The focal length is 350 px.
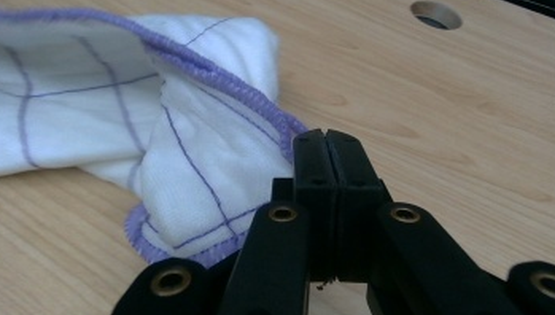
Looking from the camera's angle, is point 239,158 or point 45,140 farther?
point 45,140

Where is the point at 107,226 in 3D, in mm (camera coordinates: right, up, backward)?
(-78, -32, -161)

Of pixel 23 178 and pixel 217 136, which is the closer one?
pixel 217 136

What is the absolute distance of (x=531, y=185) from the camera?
7.96 inches

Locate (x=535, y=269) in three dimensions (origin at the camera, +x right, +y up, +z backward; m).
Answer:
(0.043, -0.019, -0.056)

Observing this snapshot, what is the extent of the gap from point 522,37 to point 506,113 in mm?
124

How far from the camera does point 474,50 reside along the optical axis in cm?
28.6

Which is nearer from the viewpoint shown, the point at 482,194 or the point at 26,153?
the point at 26,153

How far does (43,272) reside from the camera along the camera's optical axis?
0.482 ft

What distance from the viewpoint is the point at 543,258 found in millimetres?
174

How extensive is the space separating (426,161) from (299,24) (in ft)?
0.499

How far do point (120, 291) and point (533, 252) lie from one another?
20.0cm

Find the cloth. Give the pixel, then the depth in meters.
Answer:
(72, 113), 0.175 meters

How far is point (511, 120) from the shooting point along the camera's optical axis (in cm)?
23.6

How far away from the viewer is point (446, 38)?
11.46 inches

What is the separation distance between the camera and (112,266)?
151 mm

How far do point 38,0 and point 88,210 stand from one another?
0.195m

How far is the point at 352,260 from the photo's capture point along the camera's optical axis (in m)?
0.080
